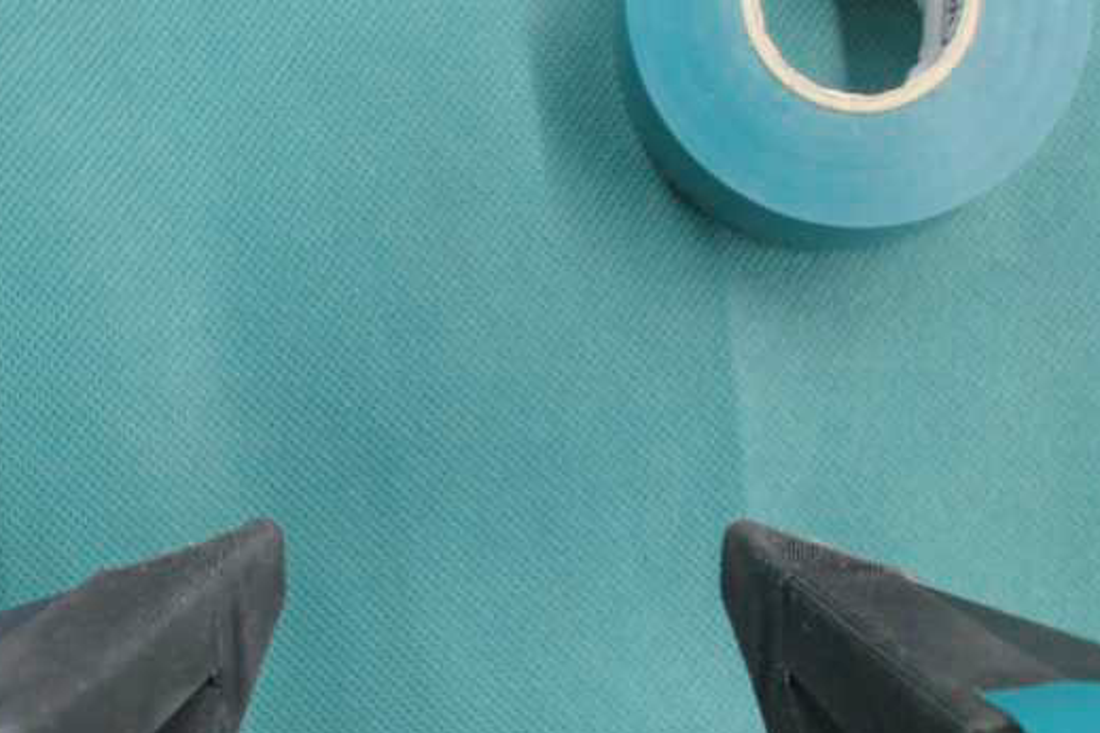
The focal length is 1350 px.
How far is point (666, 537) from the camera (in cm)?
22.0
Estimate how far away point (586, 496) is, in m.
0.22
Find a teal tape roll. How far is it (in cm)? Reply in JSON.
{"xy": [795, 159], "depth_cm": 20.3}
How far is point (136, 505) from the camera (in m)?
0.22
